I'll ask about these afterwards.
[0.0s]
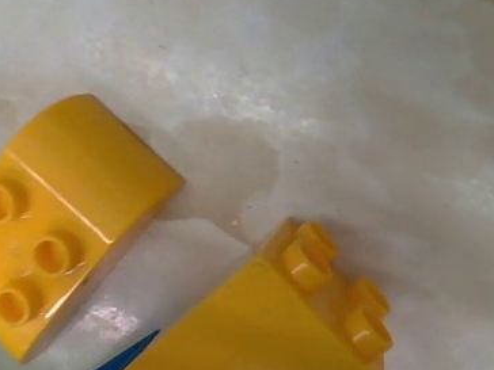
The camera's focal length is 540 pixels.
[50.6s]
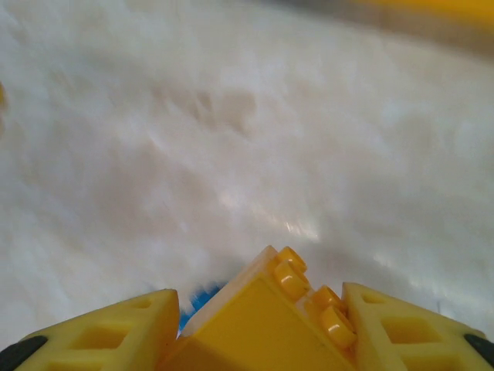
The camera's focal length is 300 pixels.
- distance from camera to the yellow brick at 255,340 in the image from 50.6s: 7 cm
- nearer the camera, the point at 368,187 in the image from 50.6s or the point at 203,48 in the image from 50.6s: The point at 368,187 in the image from 50.6s
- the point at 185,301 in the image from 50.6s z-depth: 18 cm
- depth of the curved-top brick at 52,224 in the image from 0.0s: 11 cm
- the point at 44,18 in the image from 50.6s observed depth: 25 cm
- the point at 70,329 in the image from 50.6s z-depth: 7 cm
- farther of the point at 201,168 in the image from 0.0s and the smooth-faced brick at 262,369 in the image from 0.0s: The point at 201,168 in the image from 0.0s
